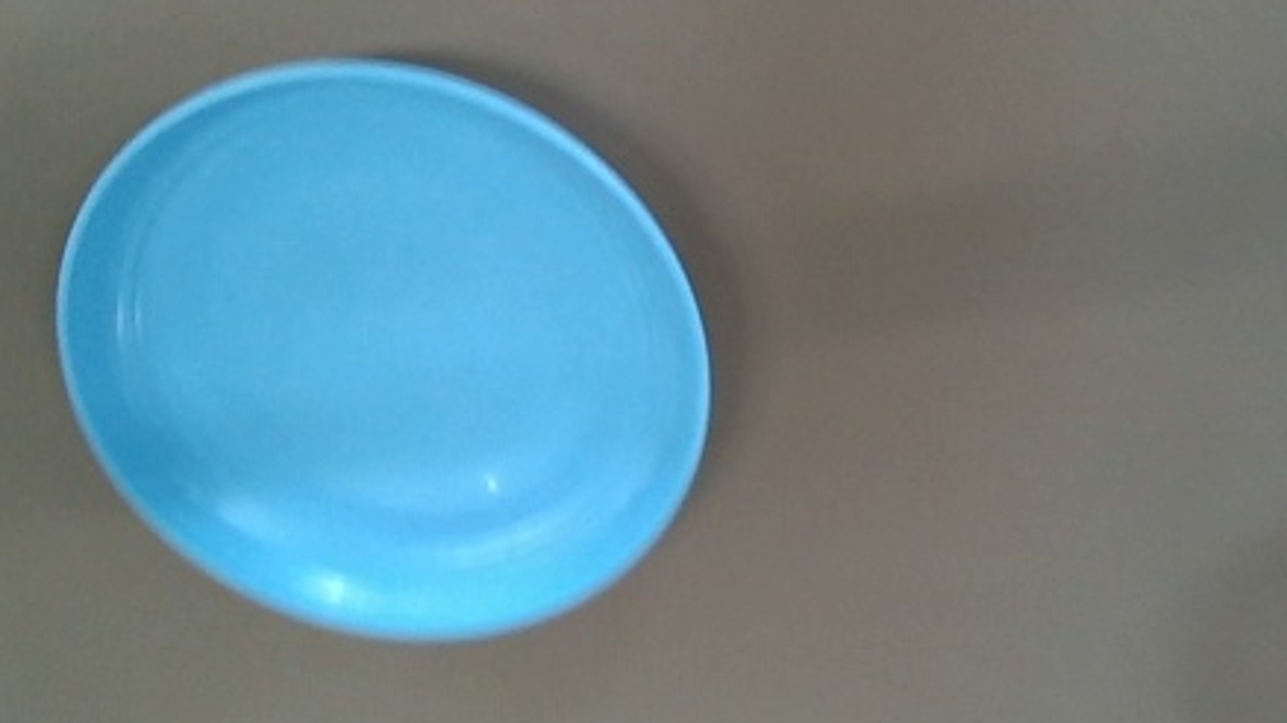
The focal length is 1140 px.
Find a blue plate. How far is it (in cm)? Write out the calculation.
Position in the image: (383, 345)
Endpoints: (86, 201), (680, 498)
Apparent size = sqrt((680 - 86)^2 + (498 - 201)^2) = 664 px
Actual size: about 20.3 cm
Depth = focal length * actual size / apparent size = 1140 * 20.3 / 664 = 34.9 cm
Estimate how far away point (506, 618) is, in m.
0.401
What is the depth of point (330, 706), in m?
0.449
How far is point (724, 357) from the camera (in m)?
0.369
